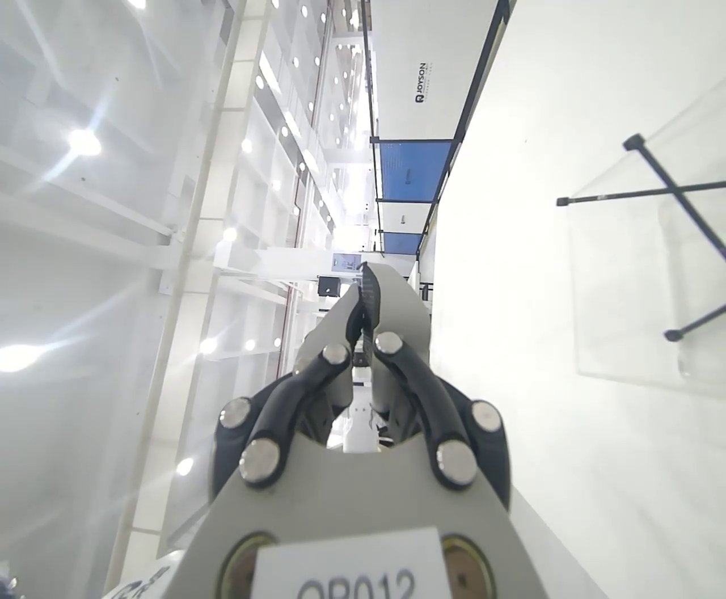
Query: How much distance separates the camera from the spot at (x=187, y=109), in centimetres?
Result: Roughly 338.2 centimetres.
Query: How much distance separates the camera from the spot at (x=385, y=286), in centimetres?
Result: Roughly 11.0 centimetres.
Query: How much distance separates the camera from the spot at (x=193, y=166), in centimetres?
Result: Roughly 352.0 centimetres.
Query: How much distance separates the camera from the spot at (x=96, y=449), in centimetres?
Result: Roughly 282.3 centimetres.
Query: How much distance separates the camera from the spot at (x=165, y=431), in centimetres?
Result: Roughly 317.6 centimetres.
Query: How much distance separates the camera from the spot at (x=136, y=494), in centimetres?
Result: Roughly 311.4 centimetres.
